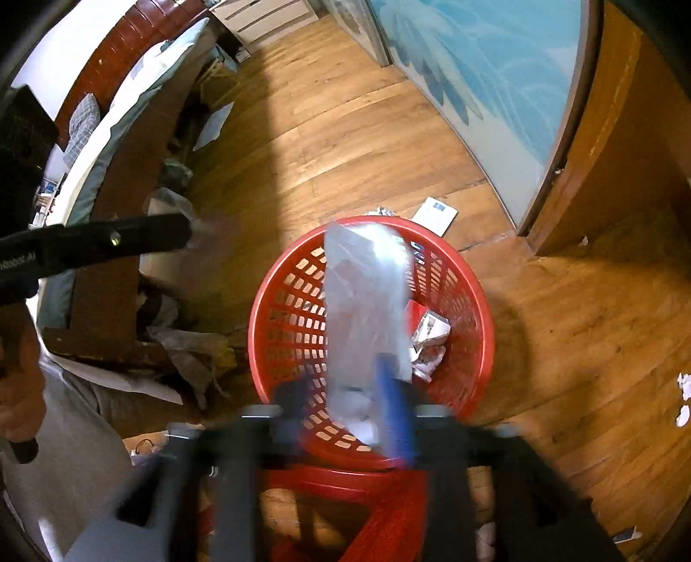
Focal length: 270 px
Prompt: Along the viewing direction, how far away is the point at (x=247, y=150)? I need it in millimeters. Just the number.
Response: 824

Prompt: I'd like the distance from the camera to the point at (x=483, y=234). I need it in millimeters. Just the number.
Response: 513

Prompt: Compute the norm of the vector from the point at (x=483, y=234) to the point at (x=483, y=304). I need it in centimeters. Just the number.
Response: 33.5

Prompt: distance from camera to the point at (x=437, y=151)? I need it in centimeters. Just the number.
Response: 57.3

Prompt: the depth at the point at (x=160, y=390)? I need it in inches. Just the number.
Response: 16.2

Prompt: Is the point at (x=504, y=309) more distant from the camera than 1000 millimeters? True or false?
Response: False

